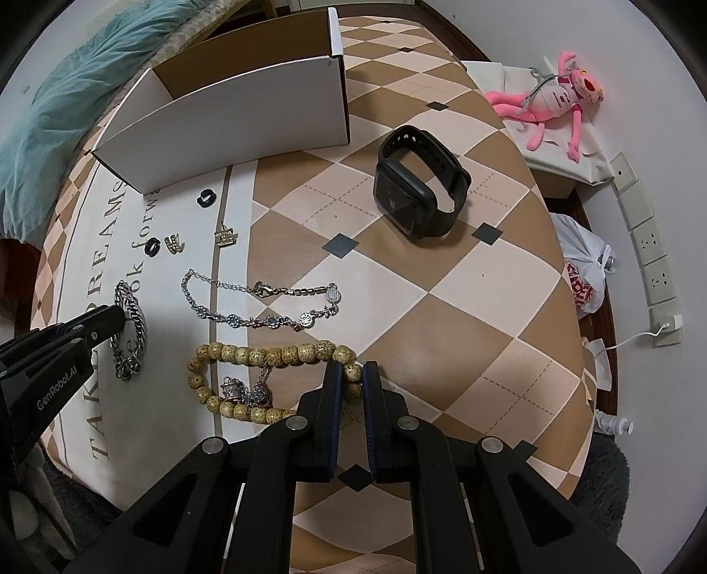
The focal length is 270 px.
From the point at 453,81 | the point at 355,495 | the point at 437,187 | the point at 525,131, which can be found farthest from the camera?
the point at 525,131

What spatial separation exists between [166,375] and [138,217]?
0.434 ft

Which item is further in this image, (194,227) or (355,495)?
(194,227)

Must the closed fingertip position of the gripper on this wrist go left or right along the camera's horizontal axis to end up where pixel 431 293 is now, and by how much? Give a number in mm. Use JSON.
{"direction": "right", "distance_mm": 39}

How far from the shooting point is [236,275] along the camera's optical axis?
0.144 meters

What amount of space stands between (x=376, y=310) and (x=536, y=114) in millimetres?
730

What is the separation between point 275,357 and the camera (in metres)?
0.130

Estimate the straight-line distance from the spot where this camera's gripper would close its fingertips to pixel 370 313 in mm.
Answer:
32

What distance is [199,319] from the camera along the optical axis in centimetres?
14.0

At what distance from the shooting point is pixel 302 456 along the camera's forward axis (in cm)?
6.4

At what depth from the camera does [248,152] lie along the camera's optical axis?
0.506 ft

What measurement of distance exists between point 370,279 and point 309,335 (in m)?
0.042

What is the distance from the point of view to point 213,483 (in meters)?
0.048

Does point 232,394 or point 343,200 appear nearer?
point 232,394

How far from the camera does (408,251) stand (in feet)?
0.459

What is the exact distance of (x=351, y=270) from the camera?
0.140 meters

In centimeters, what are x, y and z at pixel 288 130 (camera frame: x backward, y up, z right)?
(-14.2, 10.5, -3.9)

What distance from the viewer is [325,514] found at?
10.8 centimetres

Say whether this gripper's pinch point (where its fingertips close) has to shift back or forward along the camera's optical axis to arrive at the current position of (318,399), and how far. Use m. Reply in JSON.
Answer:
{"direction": "back", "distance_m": 0.038}

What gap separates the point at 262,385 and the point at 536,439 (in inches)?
5.72

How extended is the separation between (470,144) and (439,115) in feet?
0.119

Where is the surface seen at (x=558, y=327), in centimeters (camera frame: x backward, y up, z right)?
(-11.4, -1.5, 11.1)

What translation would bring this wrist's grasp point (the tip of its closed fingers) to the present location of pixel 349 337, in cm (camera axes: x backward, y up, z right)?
(-0.3, 1.8, -0.2)

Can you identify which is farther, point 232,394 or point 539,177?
point 539,177

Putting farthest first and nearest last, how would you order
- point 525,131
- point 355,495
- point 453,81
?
point 525,131 → point 453,81 → point 355,495

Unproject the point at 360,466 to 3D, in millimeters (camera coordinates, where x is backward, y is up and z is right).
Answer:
(-113, -80, 5)

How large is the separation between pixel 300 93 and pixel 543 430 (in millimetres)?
219
